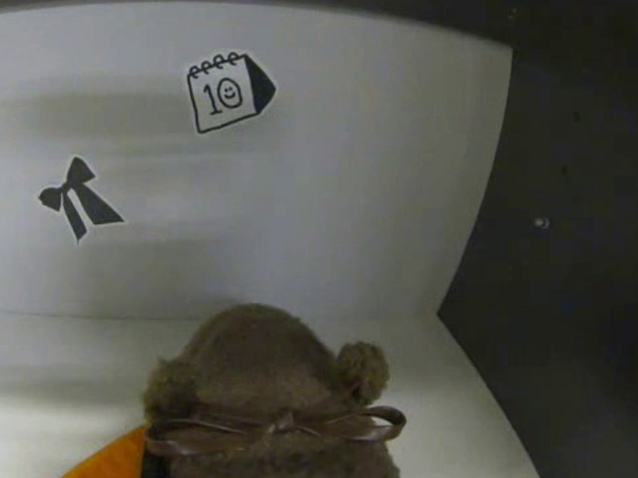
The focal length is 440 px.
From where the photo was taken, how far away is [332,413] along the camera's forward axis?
4.65 inches

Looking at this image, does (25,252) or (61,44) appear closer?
(61,44)

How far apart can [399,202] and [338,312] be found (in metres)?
0.091

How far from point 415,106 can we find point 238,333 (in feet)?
0.536

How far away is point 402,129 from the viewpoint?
0.228 meters

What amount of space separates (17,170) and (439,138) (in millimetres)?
232

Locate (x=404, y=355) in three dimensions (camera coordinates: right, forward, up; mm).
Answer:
(59, 264, -82)

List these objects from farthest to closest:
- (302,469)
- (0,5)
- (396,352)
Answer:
(396,352), (0,5), (302,469)

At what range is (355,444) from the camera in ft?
0.354

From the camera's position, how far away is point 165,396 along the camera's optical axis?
110 millimetres

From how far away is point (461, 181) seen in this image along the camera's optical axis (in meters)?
0.255

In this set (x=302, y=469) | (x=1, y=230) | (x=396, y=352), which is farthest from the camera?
(x=396, y=352)

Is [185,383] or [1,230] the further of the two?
[1,230]

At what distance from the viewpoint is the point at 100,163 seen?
0.619ft

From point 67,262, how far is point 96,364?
69 millimetres

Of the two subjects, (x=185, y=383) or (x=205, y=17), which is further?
(x=205, y=17)

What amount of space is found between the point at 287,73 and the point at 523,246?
16.6cm

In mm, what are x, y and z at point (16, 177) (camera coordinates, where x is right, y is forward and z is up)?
(-151, 176, 38)

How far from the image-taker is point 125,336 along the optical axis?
0.744 feet

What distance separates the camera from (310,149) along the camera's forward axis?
21.9 cm

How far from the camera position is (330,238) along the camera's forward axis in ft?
0.819

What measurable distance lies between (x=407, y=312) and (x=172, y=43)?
0.243 m

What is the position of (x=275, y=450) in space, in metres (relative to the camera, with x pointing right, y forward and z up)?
(-0.007, 0.102, -0.064)
